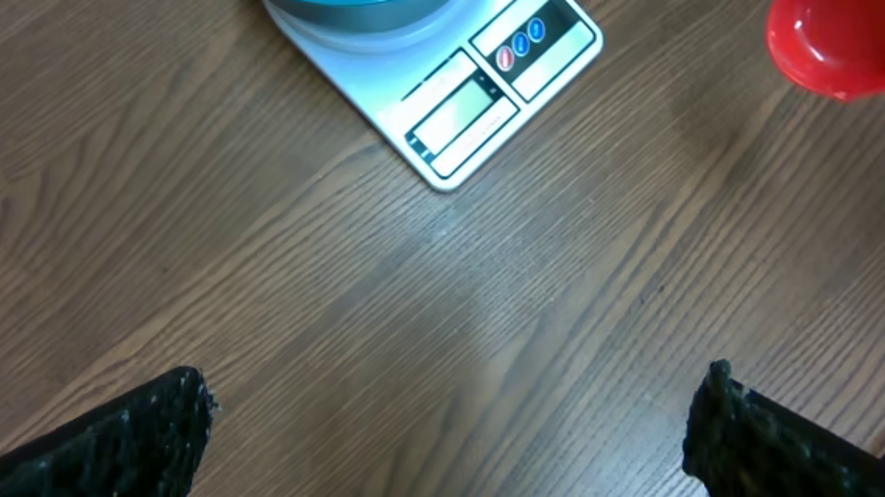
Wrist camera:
[INFO] fingers-to-scoop vertical offset, tool frame: Up 2 inches
[INFO] fingertips to the scoop along approach axis: 6 inches
[INFO] end effector to the white scale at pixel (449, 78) axial: 10 inches
